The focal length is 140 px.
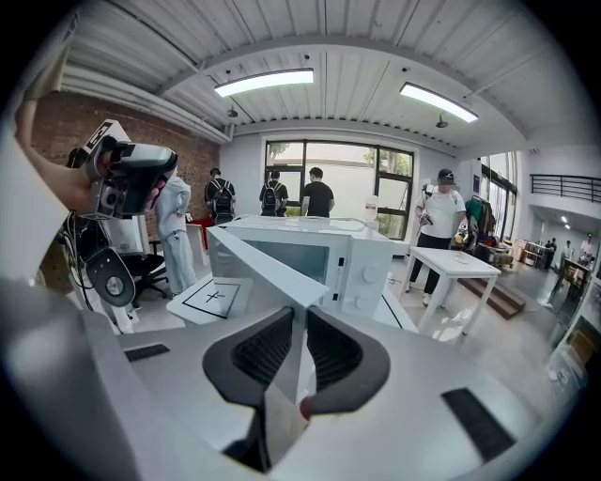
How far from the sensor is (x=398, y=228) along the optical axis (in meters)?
3.31

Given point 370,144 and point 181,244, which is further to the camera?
point 370,144

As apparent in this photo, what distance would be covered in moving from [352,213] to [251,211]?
246.7 centimetres

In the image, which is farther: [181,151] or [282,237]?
[181,151]

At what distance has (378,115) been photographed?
198.6 cm

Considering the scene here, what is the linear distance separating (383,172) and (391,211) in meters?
0.98

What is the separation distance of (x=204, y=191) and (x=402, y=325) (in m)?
3.70

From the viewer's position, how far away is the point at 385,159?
283.7 cm

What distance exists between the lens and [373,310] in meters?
0.32

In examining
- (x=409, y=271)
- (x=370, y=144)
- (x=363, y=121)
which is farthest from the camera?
(x=370, y=144)

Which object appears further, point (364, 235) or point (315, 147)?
point (315, 147)

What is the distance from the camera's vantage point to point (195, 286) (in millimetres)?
486

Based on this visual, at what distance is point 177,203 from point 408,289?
10.252 feet

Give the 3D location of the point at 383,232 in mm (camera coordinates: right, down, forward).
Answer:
(2168, -157, 3422)

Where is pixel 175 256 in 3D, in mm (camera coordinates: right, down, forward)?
(-1361, 200, 1236)

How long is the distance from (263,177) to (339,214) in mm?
2029

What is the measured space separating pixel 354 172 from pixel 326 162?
0.70 meters

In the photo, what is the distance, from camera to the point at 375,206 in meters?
2.58

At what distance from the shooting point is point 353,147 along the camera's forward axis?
2.89 meters

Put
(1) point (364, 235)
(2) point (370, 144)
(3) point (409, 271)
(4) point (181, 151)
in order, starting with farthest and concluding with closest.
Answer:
(2) point (370, 144) > (4) point (181, 151) > (3) point (409, 271) > (1) point (364, 235)

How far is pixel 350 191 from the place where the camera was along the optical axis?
3160 millimetres

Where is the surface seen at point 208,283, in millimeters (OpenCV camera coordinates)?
(-386, 188, 521)

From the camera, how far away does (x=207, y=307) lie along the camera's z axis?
0.39m
